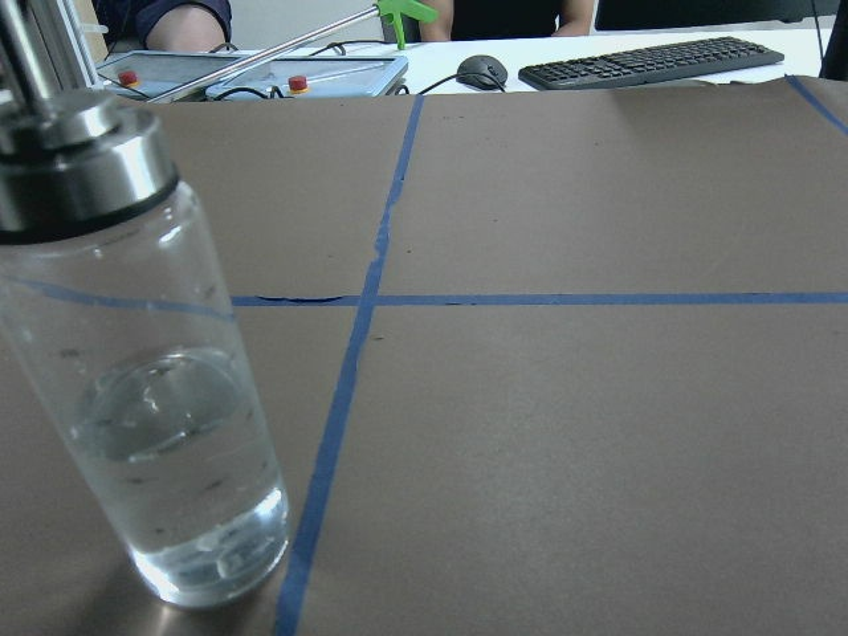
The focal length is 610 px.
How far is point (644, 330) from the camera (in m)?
0.341
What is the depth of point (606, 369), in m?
0.318
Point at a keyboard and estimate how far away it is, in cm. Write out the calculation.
Pixel: (681, 60)
Edges: (526, 82), (767, 49)
Size in pixels = √((767 − 526)² + (82 − 49)²) = 243 px
True size ≈ 43.1 cm
Depth = focal length × true size ÷ size in pixels = 610 × 43.1 ÷ 243 = 108.2 cm
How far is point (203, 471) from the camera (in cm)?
20.0
